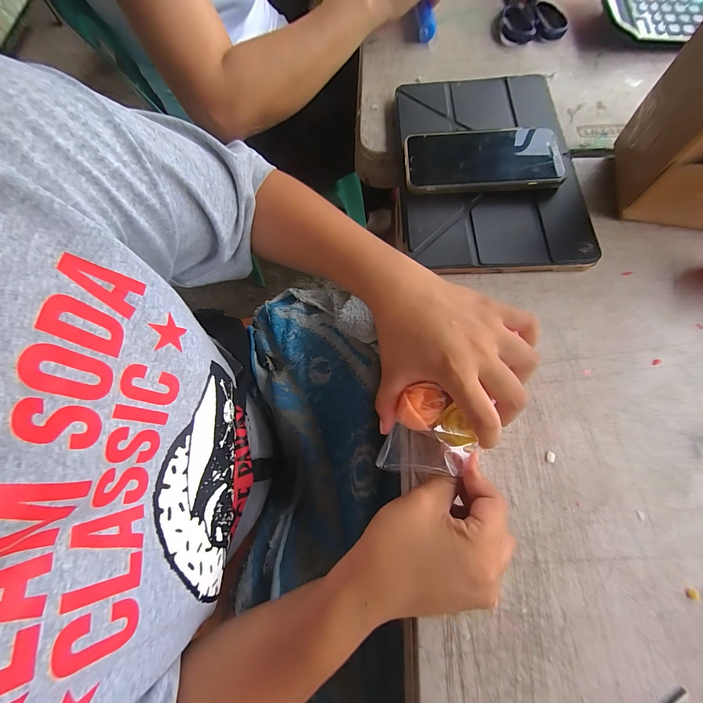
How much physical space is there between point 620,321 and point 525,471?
170 mm

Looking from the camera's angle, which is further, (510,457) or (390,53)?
(390,53)

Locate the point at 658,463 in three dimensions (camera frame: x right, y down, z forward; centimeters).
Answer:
(24.3, 8.9, 24.3)

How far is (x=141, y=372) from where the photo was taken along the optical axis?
196 mm

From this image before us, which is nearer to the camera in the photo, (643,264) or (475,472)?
(475,472)

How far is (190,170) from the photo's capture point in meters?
0.223

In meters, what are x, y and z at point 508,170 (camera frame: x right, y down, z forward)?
(0.161, -0.186, 0.317)

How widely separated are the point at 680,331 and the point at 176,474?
44.1 cm

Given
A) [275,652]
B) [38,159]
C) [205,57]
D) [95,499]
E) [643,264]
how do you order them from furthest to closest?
1. [205,57]
2. [643,264]
3. [275,652]
4. [95,499]
5. [38,159]

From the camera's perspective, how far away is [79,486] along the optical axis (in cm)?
15.3

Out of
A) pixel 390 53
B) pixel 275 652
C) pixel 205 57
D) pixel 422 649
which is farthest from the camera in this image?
pixel 390 53

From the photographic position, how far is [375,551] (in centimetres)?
18.6

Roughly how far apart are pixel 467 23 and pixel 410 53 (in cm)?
10.9

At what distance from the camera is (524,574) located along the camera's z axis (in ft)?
0.729

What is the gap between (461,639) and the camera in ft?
0.702

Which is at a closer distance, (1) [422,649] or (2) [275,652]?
(2) [275,652]

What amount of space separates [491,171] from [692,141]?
14.7 centimetres

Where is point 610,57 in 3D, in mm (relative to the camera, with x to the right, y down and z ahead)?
(341, -387, 405)

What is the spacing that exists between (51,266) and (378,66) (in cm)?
47.9

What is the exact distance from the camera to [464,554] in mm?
170

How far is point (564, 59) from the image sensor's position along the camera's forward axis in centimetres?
41.3

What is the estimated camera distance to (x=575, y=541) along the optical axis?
0.748ft

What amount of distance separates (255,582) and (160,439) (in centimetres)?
22.1
